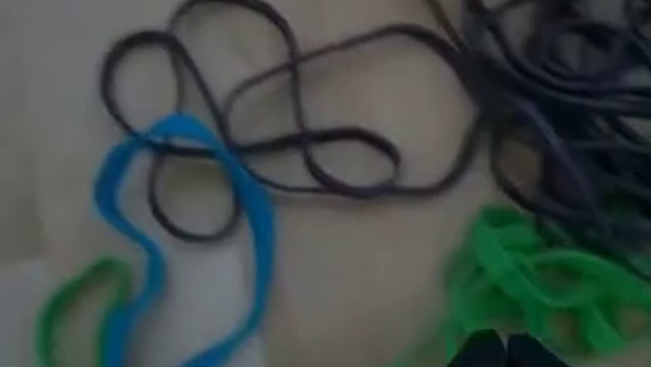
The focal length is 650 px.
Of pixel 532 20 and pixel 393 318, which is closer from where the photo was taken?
pixel 393 318

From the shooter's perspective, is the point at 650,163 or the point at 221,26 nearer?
the point at 650,163

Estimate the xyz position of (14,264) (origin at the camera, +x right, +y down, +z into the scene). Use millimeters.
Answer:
(-71, 20, 163)

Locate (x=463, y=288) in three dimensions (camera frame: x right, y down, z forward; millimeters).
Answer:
(35, 26, 157)

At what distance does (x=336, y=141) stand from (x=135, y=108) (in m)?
0.050

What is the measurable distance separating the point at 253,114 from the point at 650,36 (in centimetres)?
11.5

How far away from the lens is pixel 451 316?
0.514ft

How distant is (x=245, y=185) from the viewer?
0.163m

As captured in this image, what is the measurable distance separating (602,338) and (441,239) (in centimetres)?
4.8

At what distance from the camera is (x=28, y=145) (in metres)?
0.171

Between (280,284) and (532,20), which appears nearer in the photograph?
(280,284)

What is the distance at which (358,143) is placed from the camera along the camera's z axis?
0.567 ft

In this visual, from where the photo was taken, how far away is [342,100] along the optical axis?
0.580 feet

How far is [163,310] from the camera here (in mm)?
159

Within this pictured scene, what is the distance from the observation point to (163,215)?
164 millimetres

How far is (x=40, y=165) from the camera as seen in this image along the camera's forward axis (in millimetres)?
170

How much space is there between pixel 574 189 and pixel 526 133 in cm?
2.2

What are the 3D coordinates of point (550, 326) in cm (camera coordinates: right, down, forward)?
(5.6, 3.5, 15.1)

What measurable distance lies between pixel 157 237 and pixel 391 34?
82 millimetres

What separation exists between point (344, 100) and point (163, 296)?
68 mm

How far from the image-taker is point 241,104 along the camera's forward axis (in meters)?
0.175
